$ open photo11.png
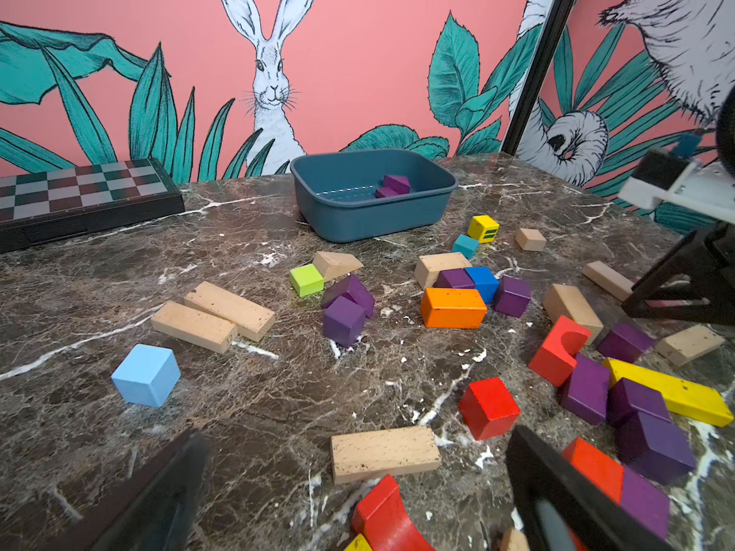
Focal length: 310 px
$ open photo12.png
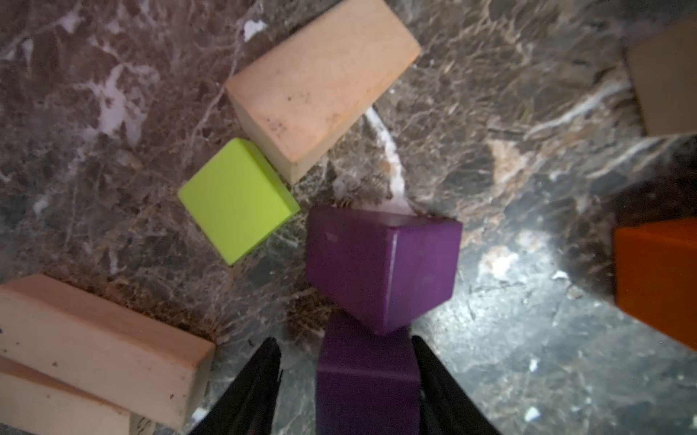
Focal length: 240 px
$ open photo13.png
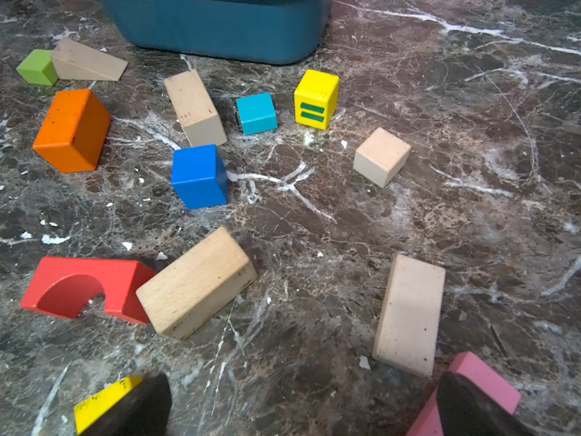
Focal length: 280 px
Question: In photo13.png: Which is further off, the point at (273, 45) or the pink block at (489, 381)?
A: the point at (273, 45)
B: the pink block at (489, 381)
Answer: A

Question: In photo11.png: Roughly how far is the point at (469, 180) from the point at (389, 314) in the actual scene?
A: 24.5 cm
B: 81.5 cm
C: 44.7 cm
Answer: C

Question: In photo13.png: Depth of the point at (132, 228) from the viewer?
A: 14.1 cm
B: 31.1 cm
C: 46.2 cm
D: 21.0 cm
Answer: D

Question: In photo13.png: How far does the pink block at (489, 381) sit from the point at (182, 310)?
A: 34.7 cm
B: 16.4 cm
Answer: B

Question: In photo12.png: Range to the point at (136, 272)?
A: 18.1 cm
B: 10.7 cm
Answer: B

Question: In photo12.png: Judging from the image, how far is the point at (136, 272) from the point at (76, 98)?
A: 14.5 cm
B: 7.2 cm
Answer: B

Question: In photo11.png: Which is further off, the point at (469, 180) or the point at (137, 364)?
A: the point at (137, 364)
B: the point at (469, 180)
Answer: B

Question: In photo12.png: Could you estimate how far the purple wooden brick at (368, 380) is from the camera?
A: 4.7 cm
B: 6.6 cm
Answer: B

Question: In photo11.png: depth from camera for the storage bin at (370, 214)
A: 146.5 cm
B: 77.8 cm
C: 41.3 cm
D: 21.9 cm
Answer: C

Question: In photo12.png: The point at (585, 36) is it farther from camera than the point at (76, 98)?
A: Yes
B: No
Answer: B

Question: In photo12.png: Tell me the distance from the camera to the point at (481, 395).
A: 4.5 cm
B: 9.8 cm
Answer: B

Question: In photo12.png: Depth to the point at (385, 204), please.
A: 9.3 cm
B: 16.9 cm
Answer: A

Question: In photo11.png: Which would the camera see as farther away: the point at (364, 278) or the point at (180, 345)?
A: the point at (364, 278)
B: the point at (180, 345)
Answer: A

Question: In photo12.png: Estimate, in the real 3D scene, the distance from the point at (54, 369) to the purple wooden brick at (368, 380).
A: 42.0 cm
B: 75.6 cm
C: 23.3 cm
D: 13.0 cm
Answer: D

